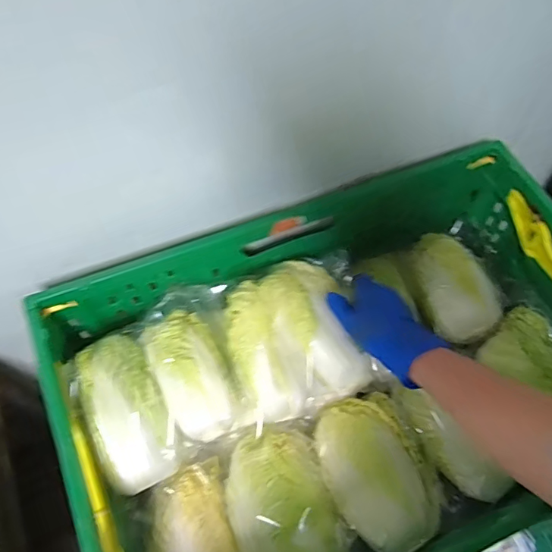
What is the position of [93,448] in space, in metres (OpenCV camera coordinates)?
(-0.179, 0.173, 0.456)

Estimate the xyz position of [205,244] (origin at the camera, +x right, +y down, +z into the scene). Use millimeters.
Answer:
(-84, -32, 584)

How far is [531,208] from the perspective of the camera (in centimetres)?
61.0

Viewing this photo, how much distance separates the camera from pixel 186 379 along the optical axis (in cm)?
50.8

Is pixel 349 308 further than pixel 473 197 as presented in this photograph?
No

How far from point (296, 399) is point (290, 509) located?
121mm

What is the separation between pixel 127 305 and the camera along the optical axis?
1.915 feet

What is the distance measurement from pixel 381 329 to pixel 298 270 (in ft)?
0.464

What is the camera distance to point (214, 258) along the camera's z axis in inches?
22.96

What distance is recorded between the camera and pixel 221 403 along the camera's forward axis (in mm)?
517

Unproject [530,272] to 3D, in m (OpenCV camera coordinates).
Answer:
(0.364, 0.000, 0.661)

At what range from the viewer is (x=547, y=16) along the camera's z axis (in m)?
0.529

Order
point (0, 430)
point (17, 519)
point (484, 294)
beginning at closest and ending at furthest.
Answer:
point (17, 519) → point (0, 430) → point (484, 294)

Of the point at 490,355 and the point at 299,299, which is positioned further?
the point at 490,355

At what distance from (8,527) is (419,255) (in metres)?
0.621

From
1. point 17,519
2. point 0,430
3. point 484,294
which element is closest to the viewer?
point 17,519

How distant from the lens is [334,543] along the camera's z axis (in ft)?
1.594

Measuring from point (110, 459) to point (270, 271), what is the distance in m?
0.286

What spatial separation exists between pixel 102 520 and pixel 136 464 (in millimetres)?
58

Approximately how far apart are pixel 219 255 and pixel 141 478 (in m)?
0.267

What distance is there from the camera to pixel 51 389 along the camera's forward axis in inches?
17.65

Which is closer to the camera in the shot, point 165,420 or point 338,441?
point 165,420

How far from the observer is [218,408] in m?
0.515
